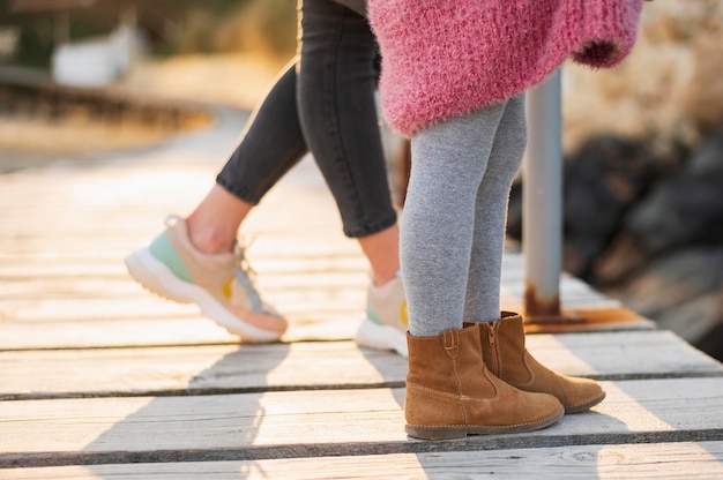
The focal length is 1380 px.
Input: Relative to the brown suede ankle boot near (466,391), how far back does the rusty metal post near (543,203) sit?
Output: 0.52 m
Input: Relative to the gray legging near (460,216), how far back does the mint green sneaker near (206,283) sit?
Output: 0.40 m
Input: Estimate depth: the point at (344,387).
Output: 1.94 m
